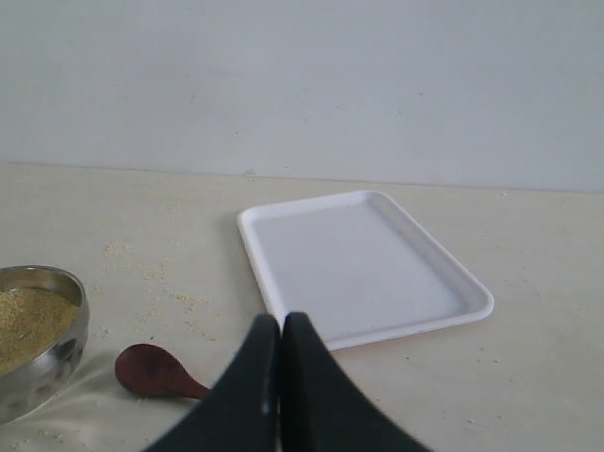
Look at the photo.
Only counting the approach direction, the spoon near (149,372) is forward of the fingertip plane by 8.2 inches.
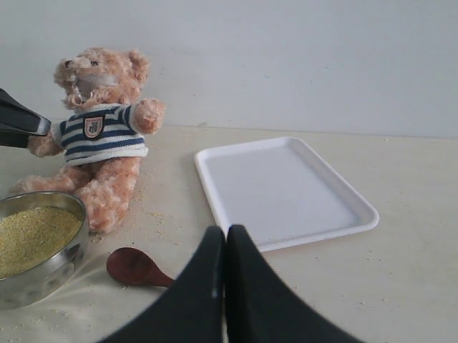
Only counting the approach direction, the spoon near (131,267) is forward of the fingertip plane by 8.3 inches.
